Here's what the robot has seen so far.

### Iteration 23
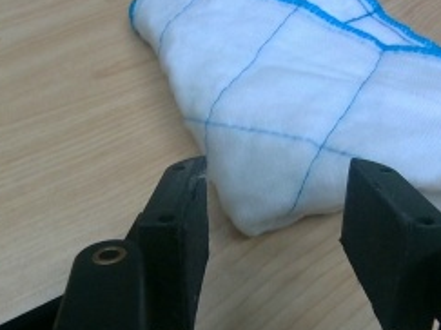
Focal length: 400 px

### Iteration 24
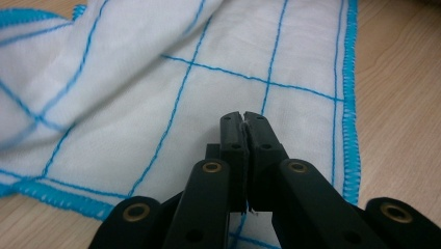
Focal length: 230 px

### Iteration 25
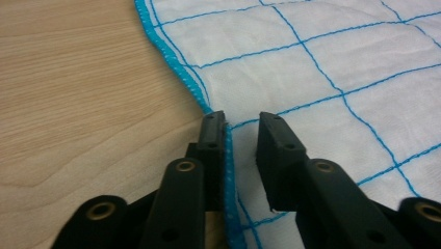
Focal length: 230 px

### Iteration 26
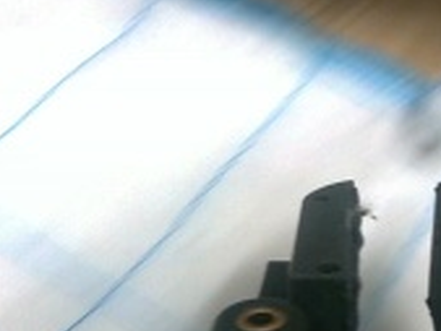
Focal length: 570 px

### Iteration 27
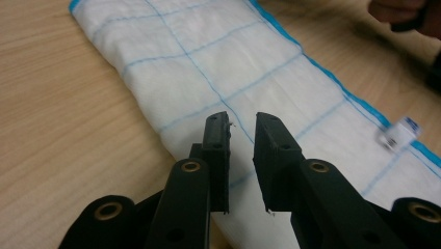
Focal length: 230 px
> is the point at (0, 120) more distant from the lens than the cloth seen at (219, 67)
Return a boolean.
false
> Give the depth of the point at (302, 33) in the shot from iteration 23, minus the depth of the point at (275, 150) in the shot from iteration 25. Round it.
10cm
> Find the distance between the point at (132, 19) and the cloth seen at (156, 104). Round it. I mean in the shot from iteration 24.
6cm
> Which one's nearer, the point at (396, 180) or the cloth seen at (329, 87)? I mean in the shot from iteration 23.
the point at (396, 180)
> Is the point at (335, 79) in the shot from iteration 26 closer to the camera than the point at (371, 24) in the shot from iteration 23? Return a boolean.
true
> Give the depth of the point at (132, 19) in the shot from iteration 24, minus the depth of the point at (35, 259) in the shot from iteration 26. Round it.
2cm
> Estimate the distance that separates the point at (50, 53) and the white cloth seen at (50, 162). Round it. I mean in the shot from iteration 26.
4cm
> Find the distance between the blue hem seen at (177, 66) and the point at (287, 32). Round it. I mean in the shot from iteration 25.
8cm
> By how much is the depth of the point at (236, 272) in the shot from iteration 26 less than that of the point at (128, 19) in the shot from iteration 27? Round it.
5cm
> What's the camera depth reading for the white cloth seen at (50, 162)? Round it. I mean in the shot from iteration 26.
15cm
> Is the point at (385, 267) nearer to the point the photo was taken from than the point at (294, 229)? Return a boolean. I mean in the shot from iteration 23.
true
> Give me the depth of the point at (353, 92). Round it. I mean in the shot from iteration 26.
16cm
